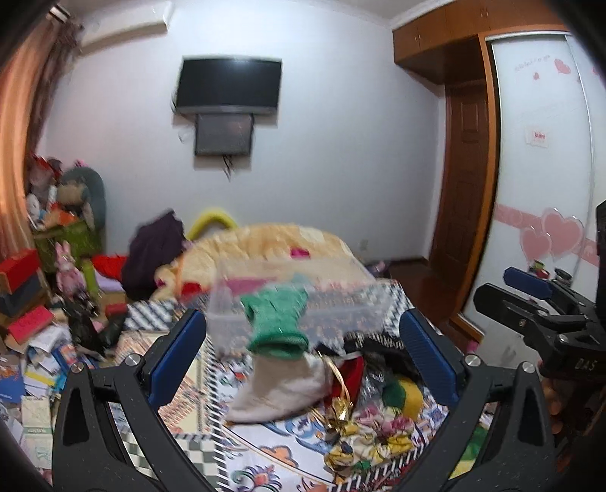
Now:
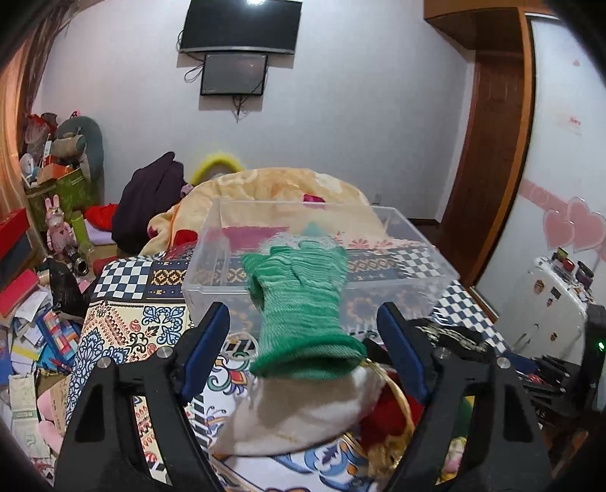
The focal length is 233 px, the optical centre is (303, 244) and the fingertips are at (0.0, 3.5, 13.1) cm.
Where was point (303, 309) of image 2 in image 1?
[275, 321]
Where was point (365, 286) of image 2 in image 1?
[331, 316]
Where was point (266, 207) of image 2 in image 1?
[258, 262]
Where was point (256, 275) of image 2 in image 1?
[250, 305]
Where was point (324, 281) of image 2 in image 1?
[288, 306]
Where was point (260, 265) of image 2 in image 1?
[251, 299]
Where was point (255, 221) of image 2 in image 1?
[249, 273]
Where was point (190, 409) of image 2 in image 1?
[208, 397]
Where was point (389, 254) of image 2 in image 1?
[355, 292]
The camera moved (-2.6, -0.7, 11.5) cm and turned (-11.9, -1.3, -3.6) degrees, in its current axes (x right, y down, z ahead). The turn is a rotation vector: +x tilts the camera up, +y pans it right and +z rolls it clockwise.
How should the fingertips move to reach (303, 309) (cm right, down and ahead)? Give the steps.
In image 1: (275, 321)
Lens distortion: too large to triangulate
Depth ≈ 11.8 cm
Right of the camera = (x − centre x) × depth ÷ focal length = (303 − 303) × 11.8 ÷ 233 = 0.0 cm
Down from the camera = (y − centre y) × depth ÷ focal length = (309 − 244) × 11.8 ÷ 233 = 3.3 cm
Offset = (right, down, depth) − fingertips = (0.0, 3.3, 11.8) − (0.0, 3.5, 13.1) = (0.0, -0.2, -1.3) cm
Would closing now pinch that exact spot? yes
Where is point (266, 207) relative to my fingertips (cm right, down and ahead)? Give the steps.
In image 1: (258, 262)
Lens distortion: small
Without the rotation = (258, 262) rotated by (11.9, 1.3, 3.6) degrees = (264, 211)
Disparity in y = 211 − 207 = 4 px, too small to triangulate
Depth ≈ 30.1 cm
Right of the camera = (x − centre x) × depth ÷ focal length = (266 − 303) × 30.1 ÷ 233 = -4.8 cm
Down from the camera = (y − centre y) × depth ÷ focal length = (207 − 244) × 30.1 ÷ 233 = -4.8 cm
Offset = (right, down, depth) − fingertips = (-4.8, -4.8, 30.1) − (0.0, 3.5, 13.1) = (-4.8, -8.3, 17.0) cm
Would closing now pinch that exact spot? no
